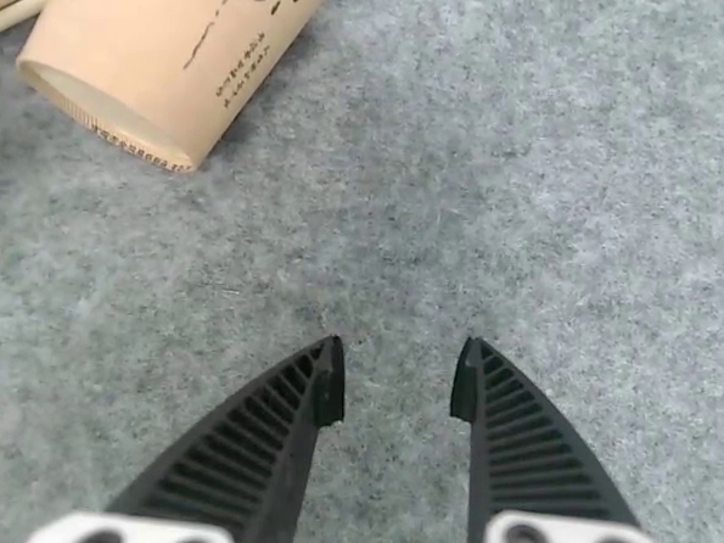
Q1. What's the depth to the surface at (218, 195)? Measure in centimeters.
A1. 18.9 centimeters

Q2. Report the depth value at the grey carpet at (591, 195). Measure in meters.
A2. 0.198 meters

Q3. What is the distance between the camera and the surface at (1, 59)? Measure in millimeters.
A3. 200 millimeters

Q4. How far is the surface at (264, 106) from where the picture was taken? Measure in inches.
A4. 7.9 inches

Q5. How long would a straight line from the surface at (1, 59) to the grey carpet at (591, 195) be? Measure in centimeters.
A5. 21.8 centimeters

